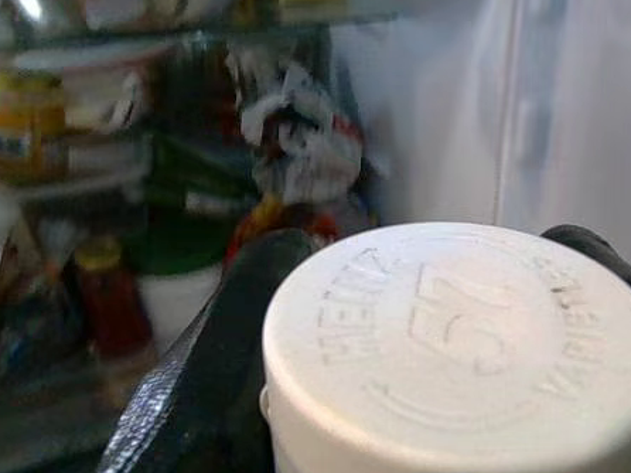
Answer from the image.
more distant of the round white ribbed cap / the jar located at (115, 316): jar
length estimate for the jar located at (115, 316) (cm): 10.8
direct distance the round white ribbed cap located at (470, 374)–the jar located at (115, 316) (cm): 49.9
